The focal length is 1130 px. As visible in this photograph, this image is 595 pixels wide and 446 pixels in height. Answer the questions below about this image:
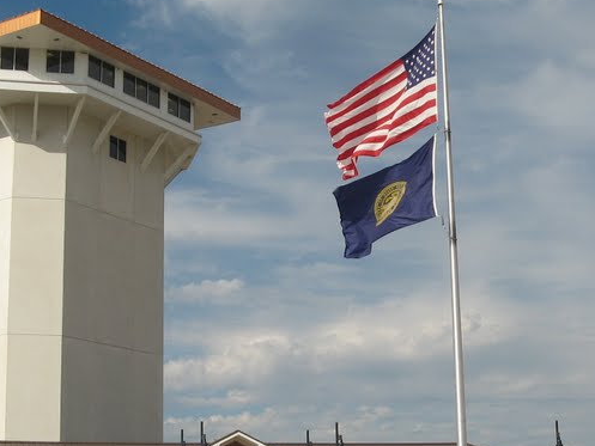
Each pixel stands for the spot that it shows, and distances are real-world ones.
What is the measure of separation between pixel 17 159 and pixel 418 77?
36.4m

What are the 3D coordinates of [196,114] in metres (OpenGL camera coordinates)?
(-5.89, 6.38, -66.72)

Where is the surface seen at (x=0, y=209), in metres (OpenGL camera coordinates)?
(-14.63, 0.64, -56.14)

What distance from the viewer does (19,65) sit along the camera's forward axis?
56860 millimetres

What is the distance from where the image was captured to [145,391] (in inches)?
2333

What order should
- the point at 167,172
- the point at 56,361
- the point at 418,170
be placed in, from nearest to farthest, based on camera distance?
the point at 418,170
the point at 56,361
the point at 167,172

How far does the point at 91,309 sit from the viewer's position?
186ft

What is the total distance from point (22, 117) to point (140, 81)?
23.9ft

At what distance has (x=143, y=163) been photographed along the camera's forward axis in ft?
203

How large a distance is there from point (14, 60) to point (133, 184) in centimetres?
906

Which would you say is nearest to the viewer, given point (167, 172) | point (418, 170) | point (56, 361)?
point (418, 170)

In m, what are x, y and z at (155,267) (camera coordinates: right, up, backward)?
(-7.69, -2.39, -61.23)

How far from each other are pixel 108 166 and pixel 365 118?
36.7 metres

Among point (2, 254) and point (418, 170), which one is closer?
point (418, 170)

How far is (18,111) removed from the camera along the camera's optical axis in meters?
57.4

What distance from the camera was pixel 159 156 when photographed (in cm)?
6378

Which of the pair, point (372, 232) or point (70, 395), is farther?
point (70, 395)

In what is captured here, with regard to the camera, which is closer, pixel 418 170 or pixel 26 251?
pixel 418 170

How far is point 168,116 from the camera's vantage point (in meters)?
62.4

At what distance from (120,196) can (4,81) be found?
8.55 m

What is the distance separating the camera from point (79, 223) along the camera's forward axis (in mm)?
56809

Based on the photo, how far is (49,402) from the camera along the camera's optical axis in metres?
53.7

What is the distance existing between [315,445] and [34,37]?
2419 cm
